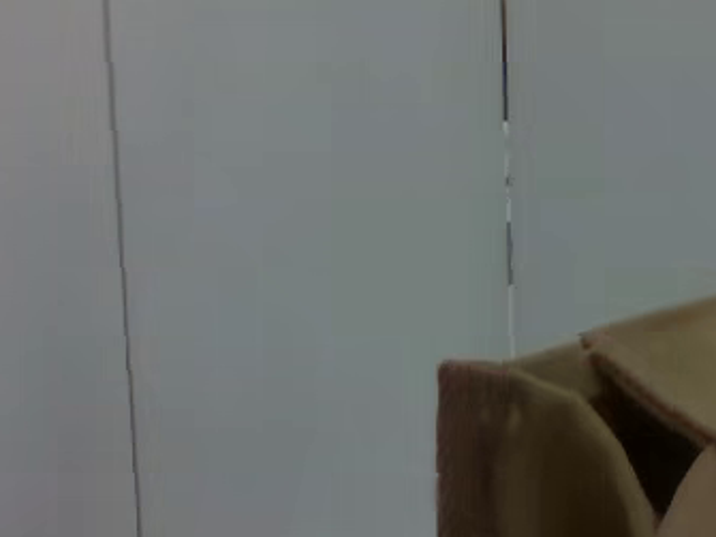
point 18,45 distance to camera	19.7 inches
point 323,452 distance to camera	29.1 inches
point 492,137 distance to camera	35.1 inches
